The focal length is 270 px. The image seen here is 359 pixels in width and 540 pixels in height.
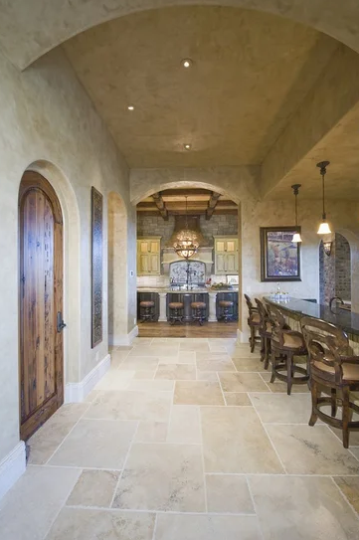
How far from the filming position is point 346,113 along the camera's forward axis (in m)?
2.37

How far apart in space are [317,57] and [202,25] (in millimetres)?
1162

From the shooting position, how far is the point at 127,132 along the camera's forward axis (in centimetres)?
413

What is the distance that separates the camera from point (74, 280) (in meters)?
2.95

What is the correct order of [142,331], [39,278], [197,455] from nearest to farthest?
[197,455] → [39,278] → [142,331]

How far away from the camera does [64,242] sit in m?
2.90

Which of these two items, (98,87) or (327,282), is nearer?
(98,87)

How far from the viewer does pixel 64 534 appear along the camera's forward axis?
1420mm

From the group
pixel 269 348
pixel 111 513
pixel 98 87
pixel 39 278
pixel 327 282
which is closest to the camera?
pixel 111 513

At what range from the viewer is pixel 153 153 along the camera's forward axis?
4.85 metres

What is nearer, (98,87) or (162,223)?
(98,87)

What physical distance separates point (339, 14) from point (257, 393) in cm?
332

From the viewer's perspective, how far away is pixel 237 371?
384cm

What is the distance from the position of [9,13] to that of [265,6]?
1487mm

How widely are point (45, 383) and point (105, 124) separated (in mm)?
3437

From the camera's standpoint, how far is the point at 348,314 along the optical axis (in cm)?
324

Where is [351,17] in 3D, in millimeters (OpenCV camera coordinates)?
(1018, -1492, 1621)

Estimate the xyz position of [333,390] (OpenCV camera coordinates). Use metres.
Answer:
(1.42, 1.12, 2.47)

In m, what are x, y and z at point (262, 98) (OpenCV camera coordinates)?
(0.99, -2.04, 3.26)

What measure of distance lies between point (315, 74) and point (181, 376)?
151 inches

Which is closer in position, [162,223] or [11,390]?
[11,390]

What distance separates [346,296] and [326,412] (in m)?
8.73

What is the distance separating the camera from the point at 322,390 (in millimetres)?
2696
